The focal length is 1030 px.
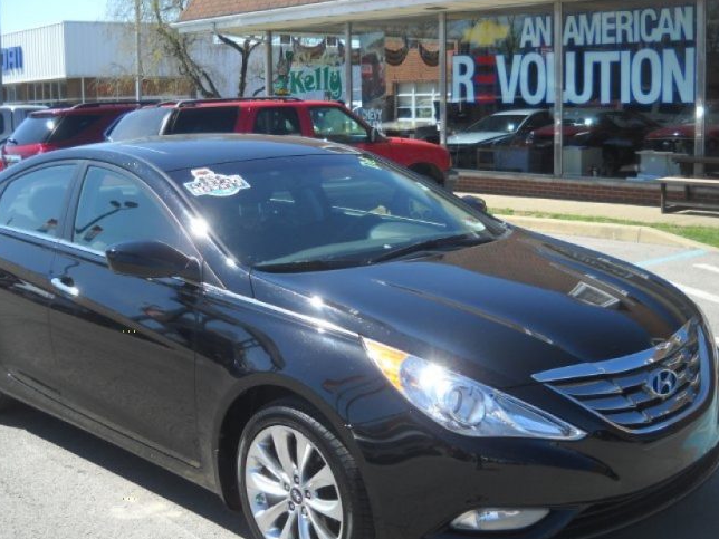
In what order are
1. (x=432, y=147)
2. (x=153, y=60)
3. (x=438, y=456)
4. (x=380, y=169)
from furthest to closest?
(x=153, y=60)
(x=432, y=147)
(x=380, y=169)
(x=438, y=456)

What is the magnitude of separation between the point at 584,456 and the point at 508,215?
1137 centimetres

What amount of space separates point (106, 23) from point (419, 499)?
41050 millimetres

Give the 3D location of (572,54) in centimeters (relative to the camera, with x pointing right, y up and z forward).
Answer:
(337, 342, 1639)

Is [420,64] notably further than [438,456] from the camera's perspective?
Yes

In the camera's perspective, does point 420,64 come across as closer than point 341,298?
No

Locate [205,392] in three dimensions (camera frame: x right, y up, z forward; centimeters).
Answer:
(-62, -50, 415)

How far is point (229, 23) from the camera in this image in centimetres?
2104

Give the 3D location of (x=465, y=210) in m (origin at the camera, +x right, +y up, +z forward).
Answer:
(0.56, 0.32, 5.51)

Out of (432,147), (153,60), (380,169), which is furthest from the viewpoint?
(153,60)

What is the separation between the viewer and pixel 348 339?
12.3 feet

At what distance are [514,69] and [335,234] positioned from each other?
13249 mm

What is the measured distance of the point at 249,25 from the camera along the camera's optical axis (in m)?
20.7

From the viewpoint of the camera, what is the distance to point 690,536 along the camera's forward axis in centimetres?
423

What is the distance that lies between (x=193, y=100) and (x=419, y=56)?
19.9 feet

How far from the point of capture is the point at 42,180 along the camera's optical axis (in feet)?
18.4

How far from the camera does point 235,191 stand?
4772 mm

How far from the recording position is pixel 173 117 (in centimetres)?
1387

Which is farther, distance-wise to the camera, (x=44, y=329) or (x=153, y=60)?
(x=153, y=60)

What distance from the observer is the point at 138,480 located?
199 inches

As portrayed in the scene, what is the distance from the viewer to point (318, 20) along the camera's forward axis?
19.6 metres

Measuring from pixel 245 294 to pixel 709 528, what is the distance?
216cm

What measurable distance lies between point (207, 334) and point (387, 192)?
1560 millimetres
